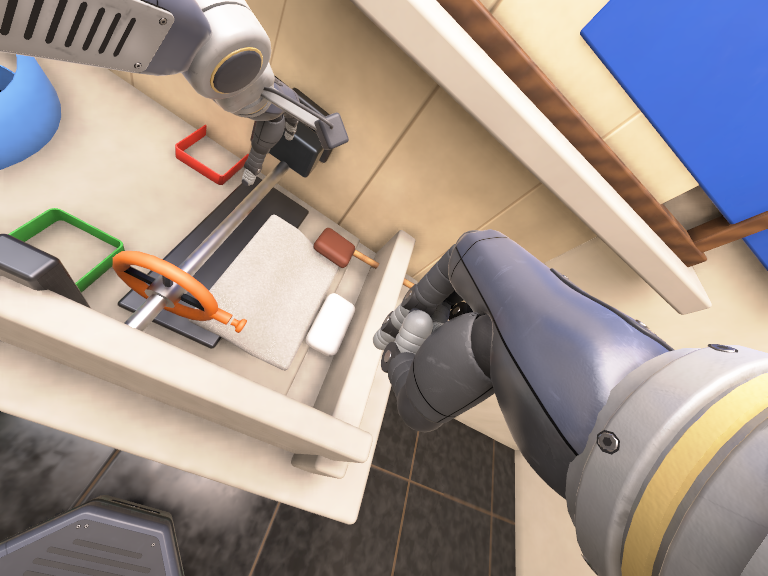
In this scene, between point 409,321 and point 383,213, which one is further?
point 383,213

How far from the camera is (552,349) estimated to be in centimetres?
7.2

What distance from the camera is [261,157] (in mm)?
376

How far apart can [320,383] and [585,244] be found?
64.1cm

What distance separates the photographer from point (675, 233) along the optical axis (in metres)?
0.52

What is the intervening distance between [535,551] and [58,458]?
7.019 ft

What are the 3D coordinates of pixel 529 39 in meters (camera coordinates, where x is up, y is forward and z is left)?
(0.336, 0.390, -0.197)

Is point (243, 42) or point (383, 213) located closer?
point (243, 42)

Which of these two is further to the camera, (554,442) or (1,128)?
(1,128)

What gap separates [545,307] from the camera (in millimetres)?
80

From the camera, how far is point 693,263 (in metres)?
0.56

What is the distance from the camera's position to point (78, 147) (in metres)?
0.50

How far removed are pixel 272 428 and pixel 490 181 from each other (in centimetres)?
53.9

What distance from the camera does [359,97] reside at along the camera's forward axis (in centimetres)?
50.1

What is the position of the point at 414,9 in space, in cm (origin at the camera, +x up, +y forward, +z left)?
(32.6, 33.8, -3.6)

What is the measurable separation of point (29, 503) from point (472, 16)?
62.44 inches

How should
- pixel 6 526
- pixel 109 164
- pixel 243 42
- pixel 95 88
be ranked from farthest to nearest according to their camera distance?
pixel 6 526 > pixel 95 88 > pixel 109 164 > pixel 243 42

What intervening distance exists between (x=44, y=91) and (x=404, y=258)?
0.68 m

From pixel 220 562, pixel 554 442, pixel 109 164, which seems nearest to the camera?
pixel 554 442

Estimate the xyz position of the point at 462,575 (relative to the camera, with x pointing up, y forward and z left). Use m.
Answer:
(-1.414, 1.420, -0.386)

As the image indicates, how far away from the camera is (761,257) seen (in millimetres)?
524

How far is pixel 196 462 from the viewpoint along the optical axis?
1.382 feet

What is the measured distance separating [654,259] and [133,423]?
2.808ft
